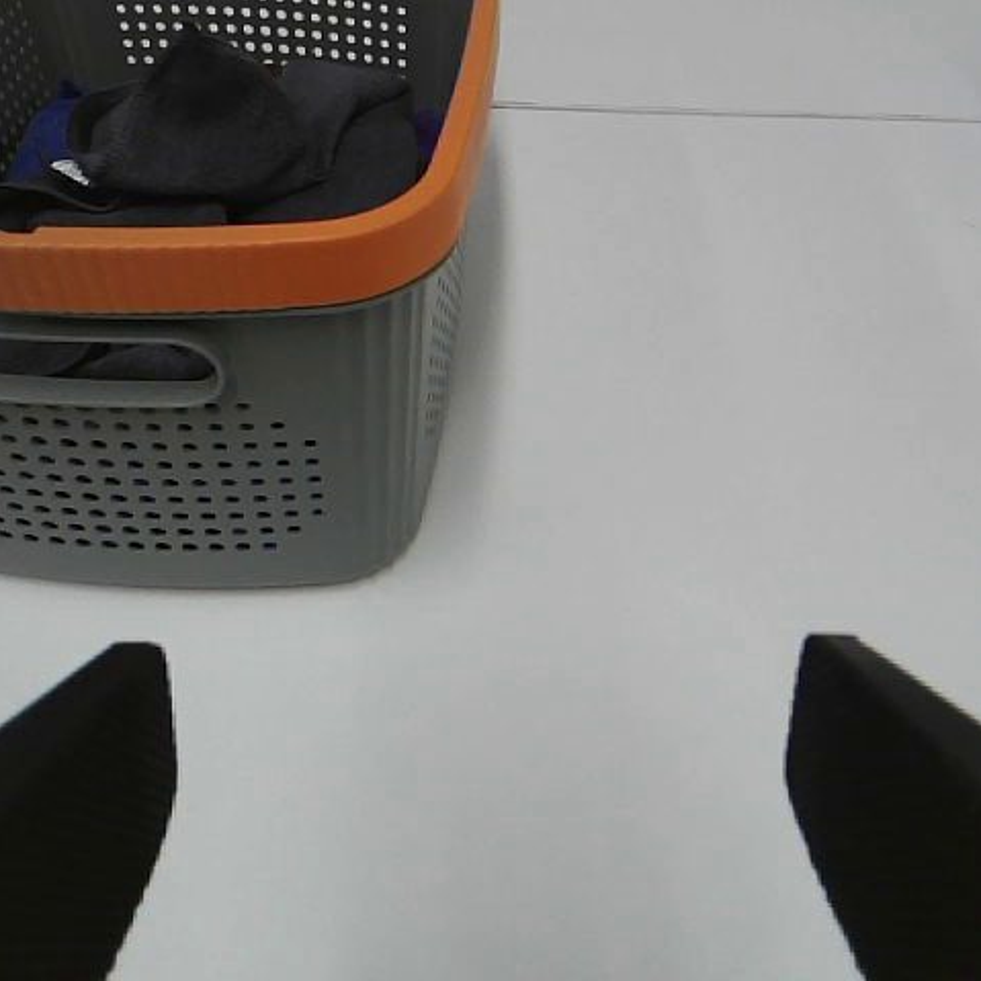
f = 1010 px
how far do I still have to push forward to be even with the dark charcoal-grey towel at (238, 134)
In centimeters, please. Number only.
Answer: 36.3
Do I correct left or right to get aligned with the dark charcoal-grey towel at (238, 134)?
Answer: left
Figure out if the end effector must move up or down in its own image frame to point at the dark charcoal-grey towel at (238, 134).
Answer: up
